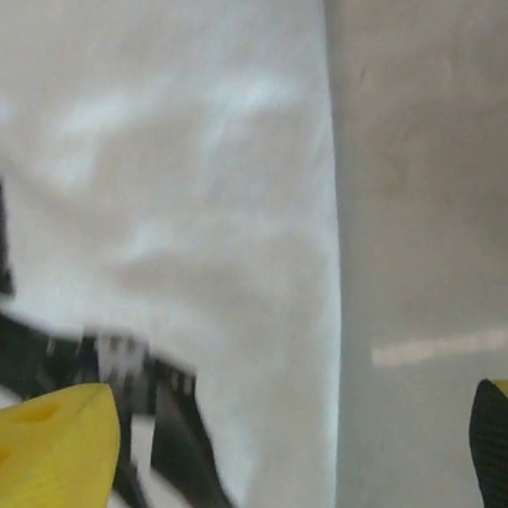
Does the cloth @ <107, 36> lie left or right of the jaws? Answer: Left.
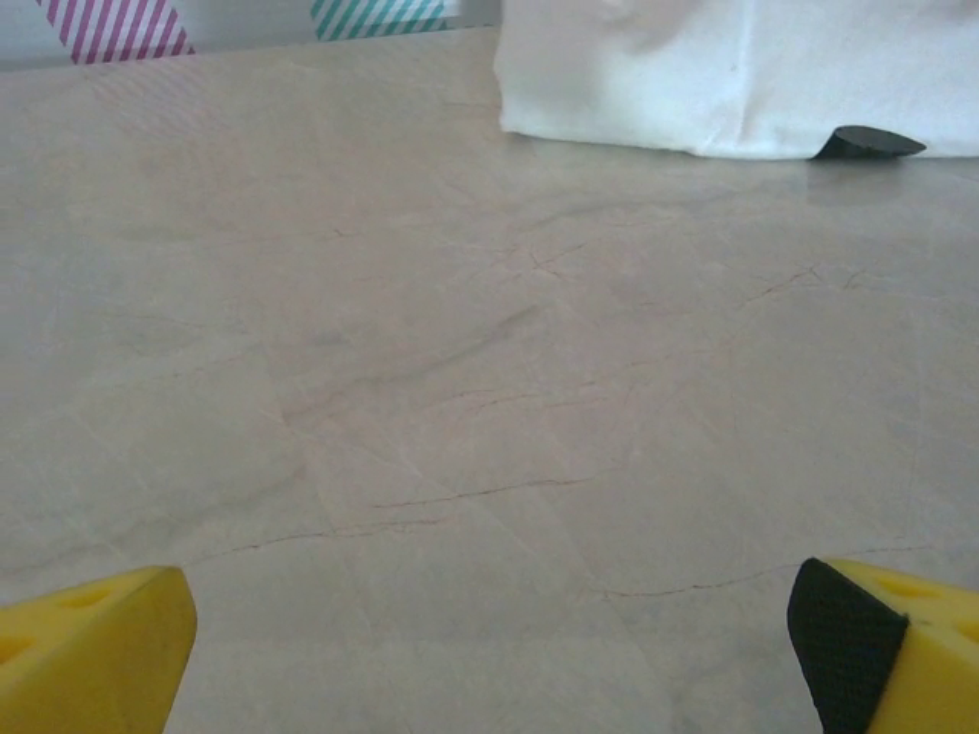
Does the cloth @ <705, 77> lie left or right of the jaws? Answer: Right.
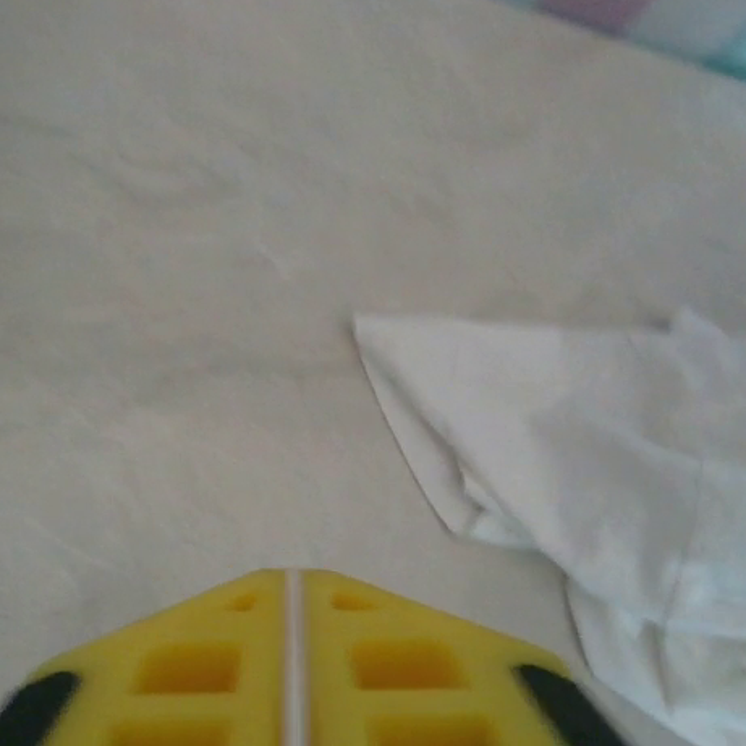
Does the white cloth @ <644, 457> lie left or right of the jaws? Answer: Right.
